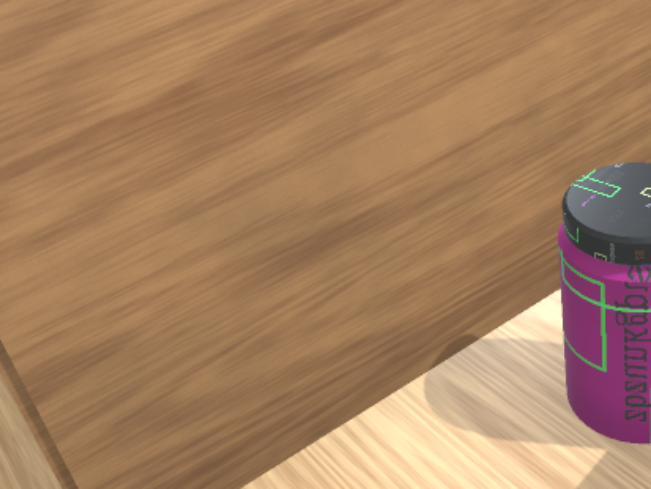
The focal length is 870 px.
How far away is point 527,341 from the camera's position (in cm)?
50.2

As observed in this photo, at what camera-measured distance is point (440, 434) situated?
46.0cm

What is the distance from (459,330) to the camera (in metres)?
0.497

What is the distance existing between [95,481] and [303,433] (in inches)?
4.40

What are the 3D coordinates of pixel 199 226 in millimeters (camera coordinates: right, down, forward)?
(-54, -8, 375)

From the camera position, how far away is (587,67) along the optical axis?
463 millimetres

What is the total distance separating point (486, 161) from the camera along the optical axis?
452mm

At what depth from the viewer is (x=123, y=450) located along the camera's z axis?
15.92 inches

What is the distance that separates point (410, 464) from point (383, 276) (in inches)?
3.75

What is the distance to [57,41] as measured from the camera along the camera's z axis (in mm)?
309

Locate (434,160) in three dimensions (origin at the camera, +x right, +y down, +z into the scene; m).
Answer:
(0.054, -0.042, 0.432)

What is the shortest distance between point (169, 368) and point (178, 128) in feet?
0.375

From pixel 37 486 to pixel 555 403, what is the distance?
283 mm

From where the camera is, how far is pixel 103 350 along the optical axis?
375mm

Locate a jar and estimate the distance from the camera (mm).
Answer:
(637, 300), 373 mm
